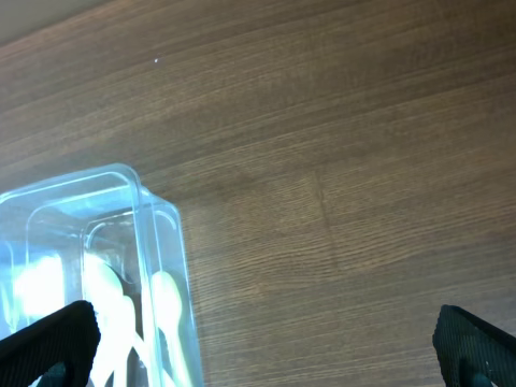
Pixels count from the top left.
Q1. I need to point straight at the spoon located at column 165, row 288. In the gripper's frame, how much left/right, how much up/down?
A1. 98 millimetres left, 153 millimetres down

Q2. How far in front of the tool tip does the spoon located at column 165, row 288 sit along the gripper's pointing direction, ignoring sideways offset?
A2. 195 millimetres

